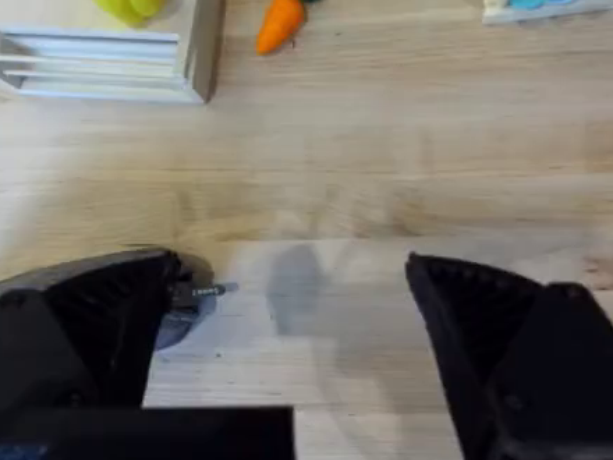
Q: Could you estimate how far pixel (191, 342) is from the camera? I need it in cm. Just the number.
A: 42.5
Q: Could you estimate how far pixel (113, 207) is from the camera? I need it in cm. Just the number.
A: 44.3
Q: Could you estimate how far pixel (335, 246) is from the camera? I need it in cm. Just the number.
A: 42.2
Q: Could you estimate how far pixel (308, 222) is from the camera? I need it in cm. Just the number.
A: 42.6
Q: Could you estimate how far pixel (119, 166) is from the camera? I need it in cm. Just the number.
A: 44.6
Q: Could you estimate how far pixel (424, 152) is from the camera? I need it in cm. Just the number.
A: 42.3
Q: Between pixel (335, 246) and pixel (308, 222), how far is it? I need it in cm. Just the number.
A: 3.0
